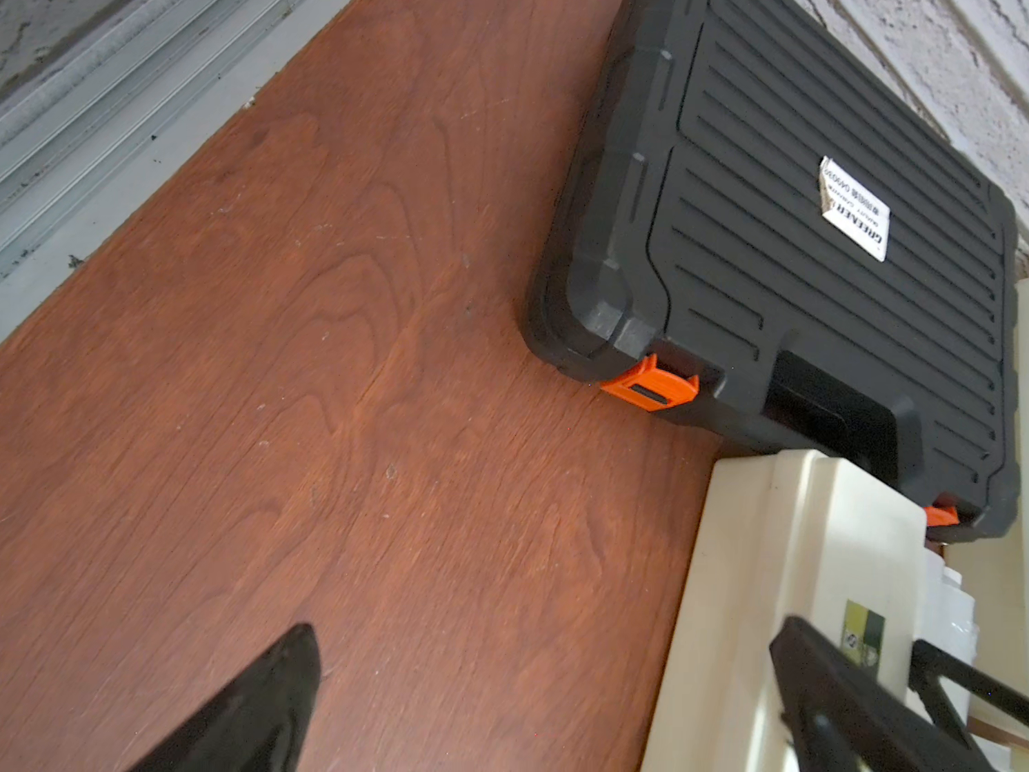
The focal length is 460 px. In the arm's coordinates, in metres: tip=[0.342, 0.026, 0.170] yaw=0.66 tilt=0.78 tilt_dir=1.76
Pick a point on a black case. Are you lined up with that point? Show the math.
Black case: pixel (845, 353)
Where the gripper would land if lowered vertically: (428, 535)
Offset right in the image ≈ 0.218 m
Offset up in the image ≈ 0.090 m
Image right, in the arm's axes = (cos(yaw), sin(yaw)) = (cos(0.66), sin(0.66)) = (0.790, 0.613)
Image up, in the arm's axes = (-sin(yaw), cos(yaw)) = (-0.613, 0.790)
Move = offset right × image right + offset up × image up = 0.218 × (0.790, 0.613) + 0.090 × (-0.613, 0.790) = (0.117, 0.205) m
Goal = tip + move = (0.342, 0.026) + (0.117, 0.205) = (0.459, 0.231) m
Length of the move = √(0.117² + 0.205²) = 0.236 m
Lined up (within 0.02 m)? 0.236 ≥ 0.02, so no
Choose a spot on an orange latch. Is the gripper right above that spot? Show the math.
Orange latch: pixel (647, 385)
Where the gripper would land if lowered vertically: (428, 535)
Offset right in the image ≈ 0.100 m
Offset up in the image ≈ 0.070 m
Image right, in the arm's axes = (cos(yaw), sin(yaw)) = (cos(0.66), sin(0.66)) = (0.790, 0.613)
Image up, in the arm's axes = (-sin(yaw), cos(yaw)) = (-0.613, 0.790)
Move = offset right × image right + offset up × image up = 0.100 × (0.790, 0.613) + 0.070 × (-0.613, 0.790) = (0.036, 0.117) m
Goal = tip + move = (0.342, 0.026) + (0.036, 0.117) = (0.378, 0.143) m
Length of the move = √(0.036² + 0.117²) = 0.122 m
Lined up (within 0.02 m)? 0.122 ≥ 0.02, so no
